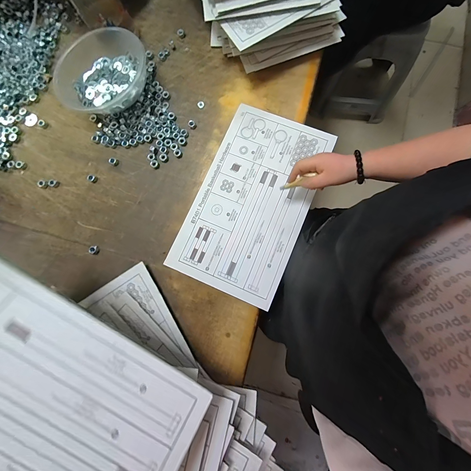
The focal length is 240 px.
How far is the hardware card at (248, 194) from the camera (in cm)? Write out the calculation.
Edge pixels: (294, 121), (218, 290)
True size ≈ 38.4 cm
Apparent size = √((294 - 218)² + (290 - 121)²) = 185 px
Depth = focal length · true size / apparent size = 240 · 38.4 / 185 = 49.8 cm
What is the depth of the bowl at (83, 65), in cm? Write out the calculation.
Edge pixels: (53, 72), (146, 72)
True size ≈ 20.2 cm
Apparent size = 146 - 53 = 93 px
Depth = focal length · true size / apparent size = 240 · 20.2 / 93 = 52.1 cm
